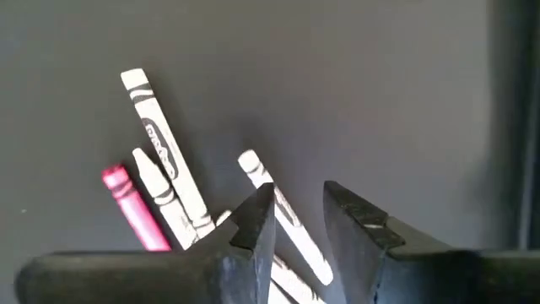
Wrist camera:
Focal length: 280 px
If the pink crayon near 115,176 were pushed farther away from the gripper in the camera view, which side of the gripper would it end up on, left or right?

left

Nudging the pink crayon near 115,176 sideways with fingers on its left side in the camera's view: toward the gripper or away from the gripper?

toward the gripper

